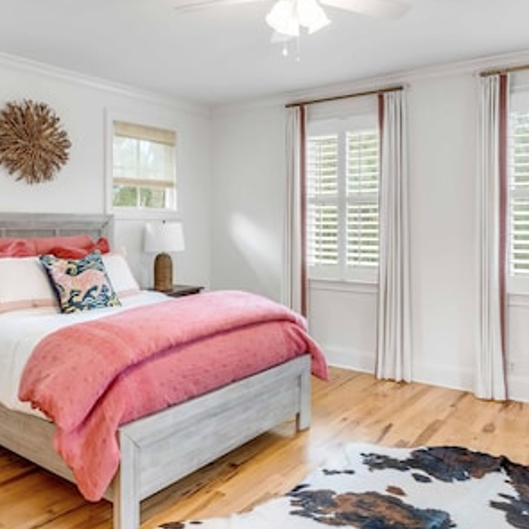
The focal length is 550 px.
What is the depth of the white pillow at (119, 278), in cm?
414.1
